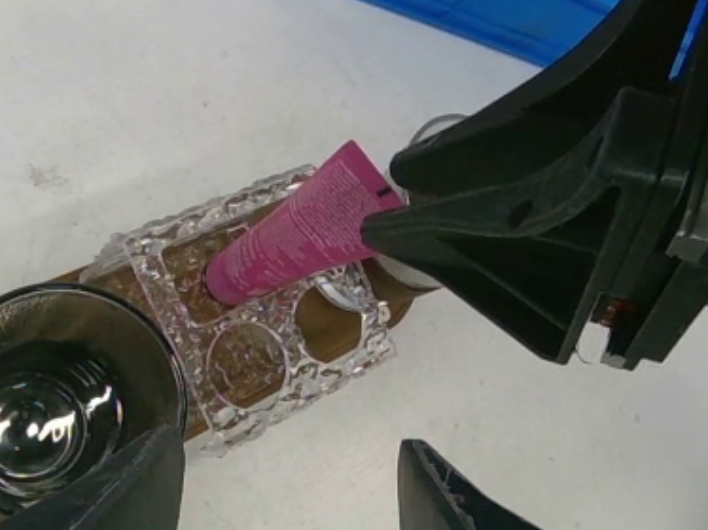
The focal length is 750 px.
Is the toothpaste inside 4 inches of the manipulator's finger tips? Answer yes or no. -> no
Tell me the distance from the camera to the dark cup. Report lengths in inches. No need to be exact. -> Estimated at 12 inches.
